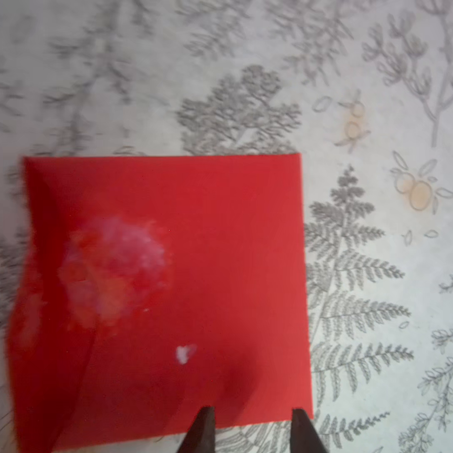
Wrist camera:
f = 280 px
the red envelope approach depth from fingertips - 2.9 cm
offset from gripper axis to the red envelope - Left: 4.1 cm; up: 1.4 cm
